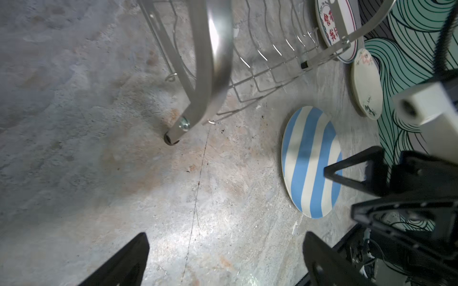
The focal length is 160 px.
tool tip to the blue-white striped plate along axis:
0.211 m
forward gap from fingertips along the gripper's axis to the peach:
Not found
